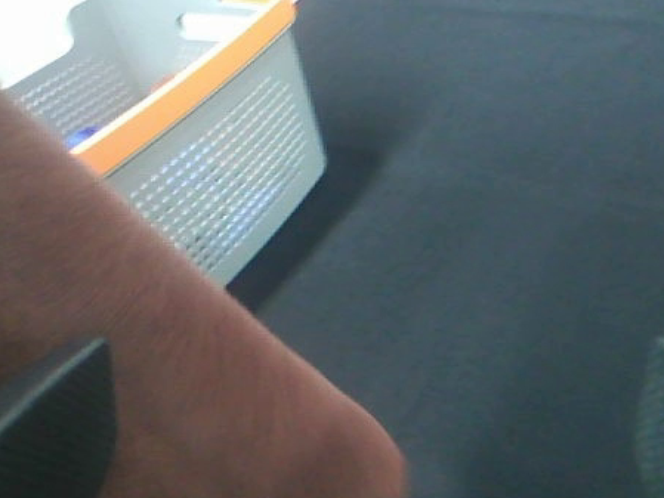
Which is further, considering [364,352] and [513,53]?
[513,53]

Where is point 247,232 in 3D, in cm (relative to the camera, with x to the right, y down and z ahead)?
(-7.5, -1.5, 66.6)

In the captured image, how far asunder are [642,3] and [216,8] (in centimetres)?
49.2

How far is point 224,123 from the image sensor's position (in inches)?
24.36

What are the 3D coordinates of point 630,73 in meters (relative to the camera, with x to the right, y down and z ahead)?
(0.309, -0.182, 0.744)

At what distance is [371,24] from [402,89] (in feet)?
0.625

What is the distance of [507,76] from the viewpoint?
798 mm

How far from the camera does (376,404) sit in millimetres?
518

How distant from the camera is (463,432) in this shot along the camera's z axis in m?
0.484

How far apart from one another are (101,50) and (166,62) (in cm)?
7.3

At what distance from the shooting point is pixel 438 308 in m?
0.570

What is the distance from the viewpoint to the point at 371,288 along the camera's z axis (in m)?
0.605

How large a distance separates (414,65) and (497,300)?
0.400 metres

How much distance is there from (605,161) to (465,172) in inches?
5.00

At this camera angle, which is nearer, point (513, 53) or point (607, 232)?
point (607, 232)

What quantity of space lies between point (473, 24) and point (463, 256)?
0.422 m

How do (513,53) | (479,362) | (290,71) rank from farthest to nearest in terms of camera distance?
1. (513,53)
2. (290,71)
3. (479,362)

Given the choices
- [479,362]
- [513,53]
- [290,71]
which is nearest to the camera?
[479,362]

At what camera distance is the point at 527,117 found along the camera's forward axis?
0.731 meters

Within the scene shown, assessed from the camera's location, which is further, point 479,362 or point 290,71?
point 290,71

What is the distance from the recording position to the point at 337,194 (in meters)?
0.715

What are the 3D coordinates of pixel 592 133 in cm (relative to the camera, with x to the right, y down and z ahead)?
(24.8, -11.0, 68.7)

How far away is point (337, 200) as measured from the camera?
709 mm
